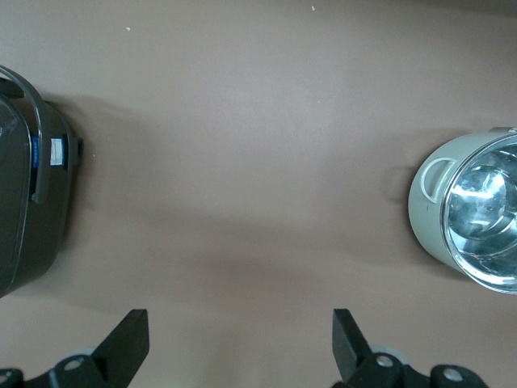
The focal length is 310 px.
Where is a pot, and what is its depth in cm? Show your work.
Pixel: (428, 203)
Edges: (462, 136), (462, 272)
Apparent span = 272 - 136 = 136 px
True span ~ 22.3 cm
Distance from the camera = focal length * true span / apparent span = 310 * 22.3 / 136 = 50.8 cm
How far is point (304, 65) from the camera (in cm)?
56.9
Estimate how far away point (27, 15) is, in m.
0.572
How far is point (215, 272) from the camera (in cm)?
62.6
